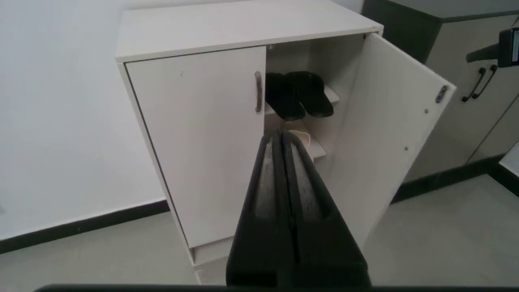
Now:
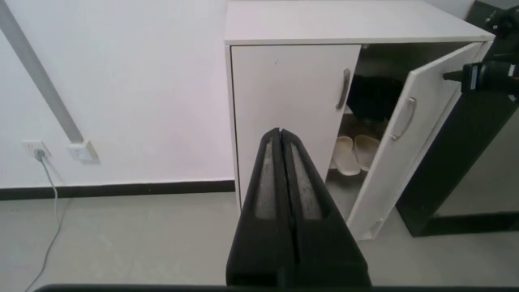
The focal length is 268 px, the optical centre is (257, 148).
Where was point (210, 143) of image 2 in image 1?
[138, 164]
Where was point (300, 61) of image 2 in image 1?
[206, 69]
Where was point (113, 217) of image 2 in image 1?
[36, 269]
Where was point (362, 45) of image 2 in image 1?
[267, 46]
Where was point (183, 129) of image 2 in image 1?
[103, 154]
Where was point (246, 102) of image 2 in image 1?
[158, 120]
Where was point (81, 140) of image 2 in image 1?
out of view
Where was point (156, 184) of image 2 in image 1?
[84, 220]
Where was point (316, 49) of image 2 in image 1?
[221, 54]
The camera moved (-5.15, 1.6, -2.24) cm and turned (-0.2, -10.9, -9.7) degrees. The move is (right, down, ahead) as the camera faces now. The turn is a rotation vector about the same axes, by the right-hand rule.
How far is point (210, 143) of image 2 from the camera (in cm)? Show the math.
In image 1: (138, 164)
Lens distortion: small
With the camera's turn undone = (138, 164) rotated by (0.2, 10.9, 9.7) degrees = (194, 147)
Parallax in x = 194 - 210 = -16 px
Pixels from centre = 194 - 257 = -63 px
Depth = (focal length · move right - pixels from centre · move ahead) / parallax = (268 · (-5.15) - (-63) · (-2.24)) / (-16) = (-1380.2 - 141.12) / (-16) = -1521.32 / (-16) = 95.1 cm
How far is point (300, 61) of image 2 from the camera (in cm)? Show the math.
In image 1: (206, 69)
Lens distortion: small
With the camera's turn undone = (206, 69) rotated by (0.2, 10.9, 9.7) degrees = (271, 66)
Parallax in x = 271 - 300 = -29 px
Pixels from centre = 271 - 257 = 14 px
Depth = (focal length · move right - pixels from centre · move ahead) / parallax = (268 · (-5.15) - 14 · (-2.24)) / (-29) = (-1380.2 - (-31.36)) / (-29) = -1348.84 / (-29) = 46.5 cm
